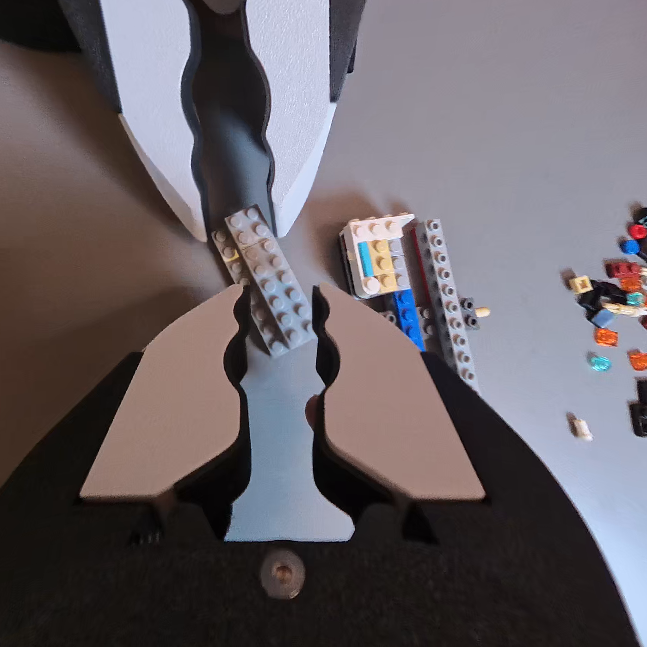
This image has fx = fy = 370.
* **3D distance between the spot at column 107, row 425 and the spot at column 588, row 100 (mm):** 299
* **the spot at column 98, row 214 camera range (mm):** 157
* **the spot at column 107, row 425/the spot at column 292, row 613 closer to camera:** spot at column 292, row 613
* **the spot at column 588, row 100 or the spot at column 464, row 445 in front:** spot at column 464, row 445
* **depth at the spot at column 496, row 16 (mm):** 226
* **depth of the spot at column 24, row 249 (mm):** 148
